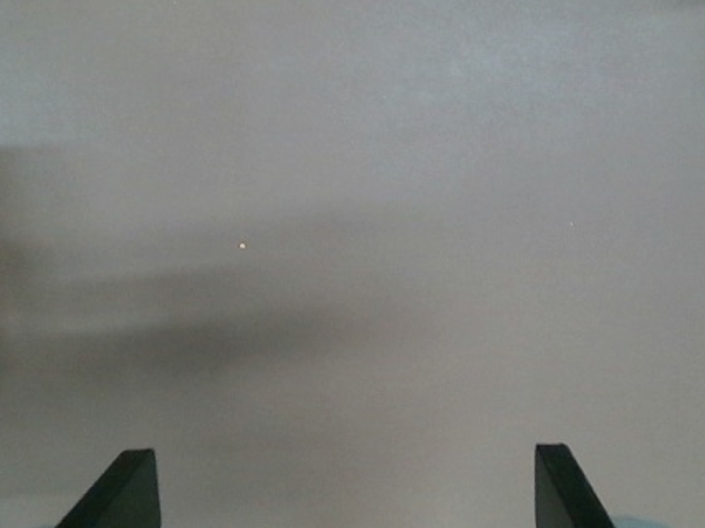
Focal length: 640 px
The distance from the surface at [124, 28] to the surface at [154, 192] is 6 inches.
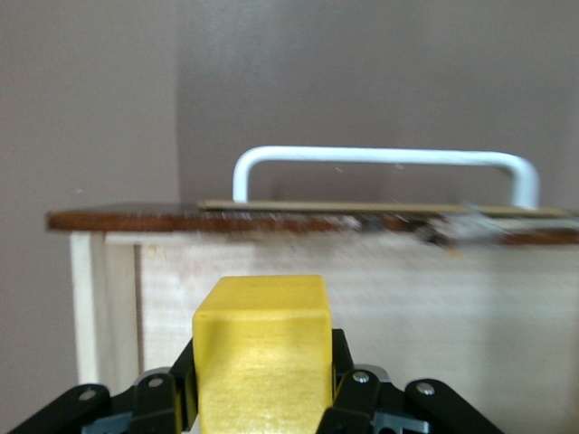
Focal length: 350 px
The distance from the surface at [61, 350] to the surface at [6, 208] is 6 inches.
